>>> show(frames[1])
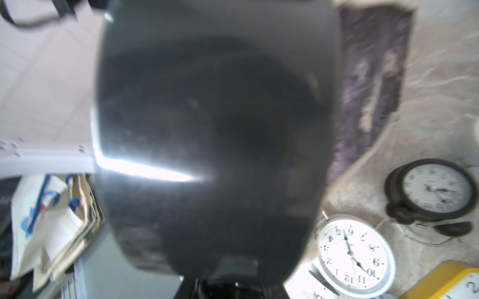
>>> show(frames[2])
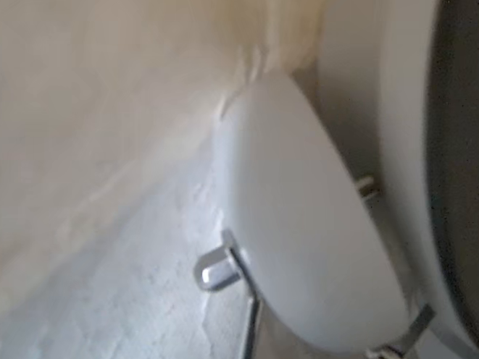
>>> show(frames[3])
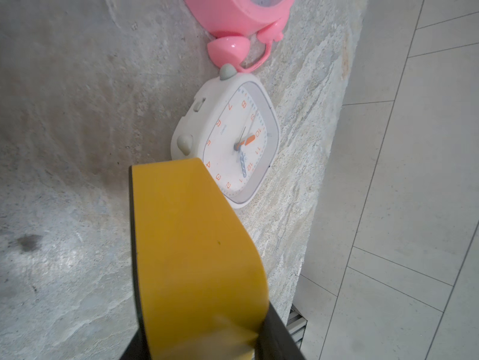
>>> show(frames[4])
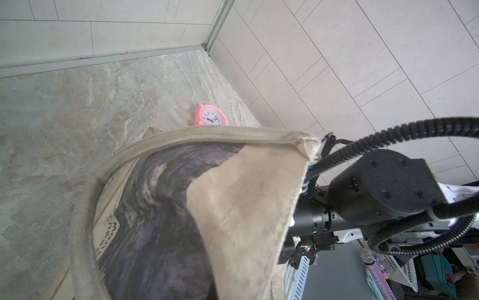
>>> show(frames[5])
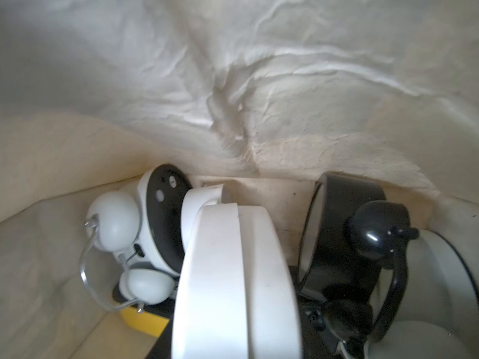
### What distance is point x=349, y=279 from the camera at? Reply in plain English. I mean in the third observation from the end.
That's 37.5 centimetres.

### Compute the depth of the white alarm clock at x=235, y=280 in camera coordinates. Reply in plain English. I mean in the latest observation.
About 7.2 centimetres from the camera.

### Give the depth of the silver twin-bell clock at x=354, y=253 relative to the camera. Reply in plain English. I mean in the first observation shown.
It's 25.9 centimetres away.

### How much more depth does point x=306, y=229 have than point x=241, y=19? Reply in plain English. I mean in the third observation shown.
Approximately 20.1 centimetres.

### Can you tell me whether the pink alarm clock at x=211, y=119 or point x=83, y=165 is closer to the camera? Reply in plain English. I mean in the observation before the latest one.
Point x=83, y=165 is nearer.

